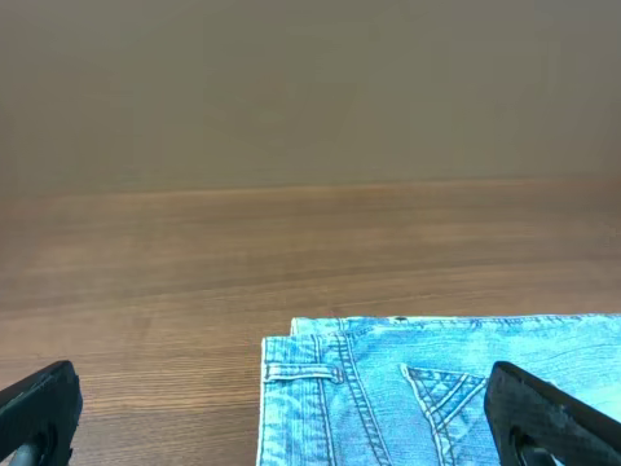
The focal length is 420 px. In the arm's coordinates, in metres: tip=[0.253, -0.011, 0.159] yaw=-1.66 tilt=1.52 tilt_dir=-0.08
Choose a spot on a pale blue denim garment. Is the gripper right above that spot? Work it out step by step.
Pale blue denim garment: pixel (373, 396)
Going straight down, the gripper lands: below the picture
Gap right in the picture: about 0.054 m
Gap up in the picture: about 0.113 m
Picture right, in the arm's axes = (cos(yaw), sin(yaw)) = (cos(-1.66), sin(-1.66)) = (-0.089, -0.996)
Picture up, in the arm's axes = (-sin(yaw), cos(yaw)) = (0.996, -0.089)
Move = gap right * picture right + gap up * picture up = 0.054 * (-0.089, -0.996) + 0.113 * (0.996, -0.089) = (0.108, -0.064) m
Target = tip + move = (0.253, -0.011) + (0.108, -0.064) = (0.361, -0.075) m
Distance to move = sqrt(0.108^2 + (-0.064)^2) = 0.126 m
Lined up (within 0.02 m)? 0.126 >= 0.02, so no
